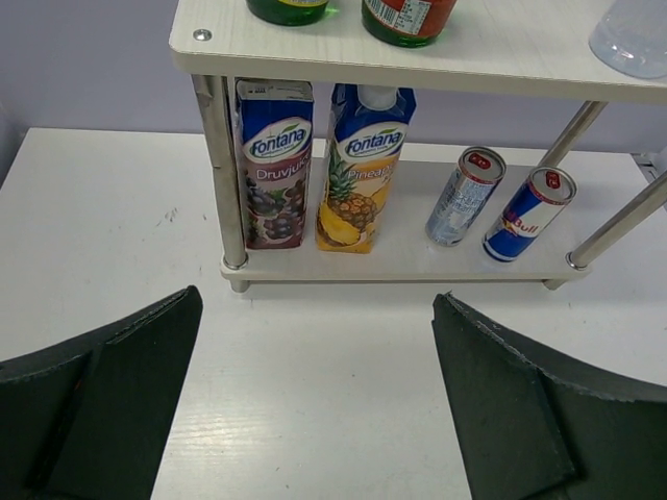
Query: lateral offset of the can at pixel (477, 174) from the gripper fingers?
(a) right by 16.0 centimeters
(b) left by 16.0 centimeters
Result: a
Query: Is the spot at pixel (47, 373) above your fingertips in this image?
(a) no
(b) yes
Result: a
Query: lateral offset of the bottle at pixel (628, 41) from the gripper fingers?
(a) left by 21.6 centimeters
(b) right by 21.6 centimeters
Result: b
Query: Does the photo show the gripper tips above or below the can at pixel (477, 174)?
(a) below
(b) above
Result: a
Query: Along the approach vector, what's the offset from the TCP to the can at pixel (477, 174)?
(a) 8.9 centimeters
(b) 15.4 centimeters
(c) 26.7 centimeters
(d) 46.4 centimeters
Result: c
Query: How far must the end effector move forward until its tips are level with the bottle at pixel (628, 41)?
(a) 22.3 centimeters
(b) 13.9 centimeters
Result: a
